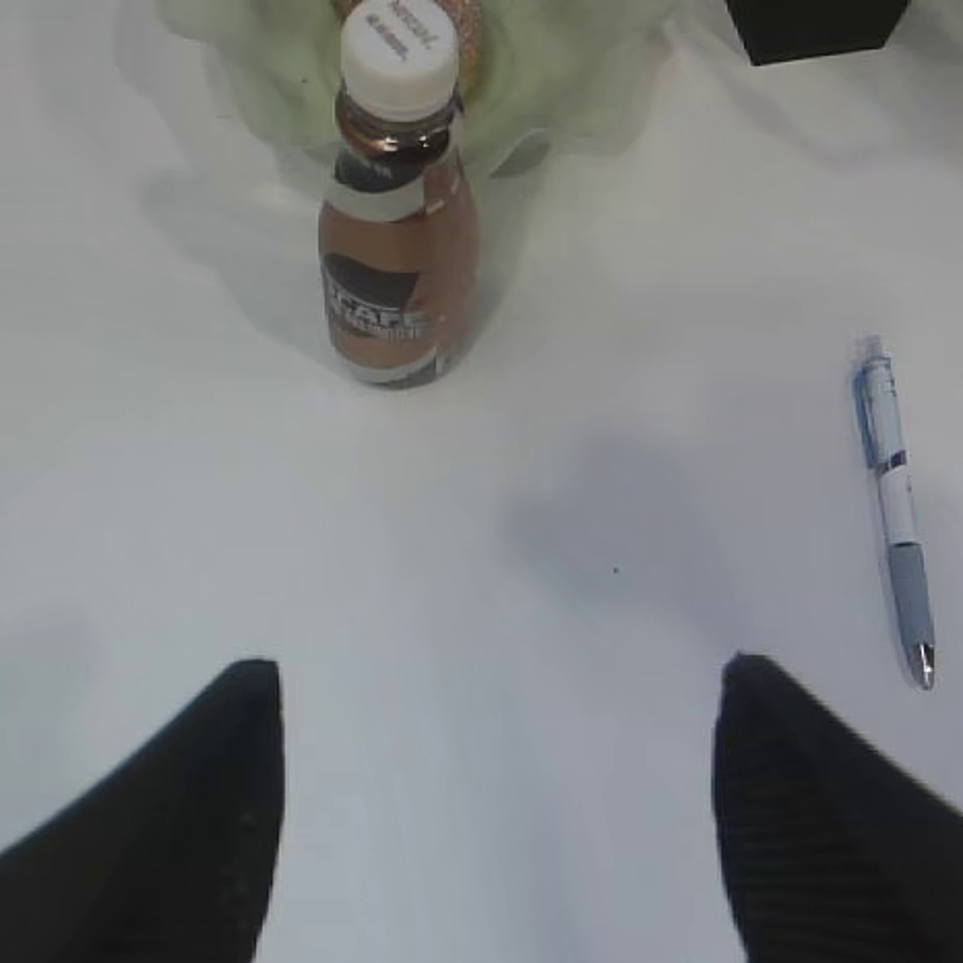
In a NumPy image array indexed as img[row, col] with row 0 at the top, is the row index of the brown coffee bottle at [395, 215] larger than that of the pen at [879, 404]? no
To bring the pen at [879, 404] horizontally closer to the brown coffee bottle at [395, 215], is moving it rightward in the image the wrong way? yes
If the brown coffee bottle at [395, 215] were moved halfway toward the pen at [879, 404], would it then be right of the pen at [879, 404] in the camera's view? no
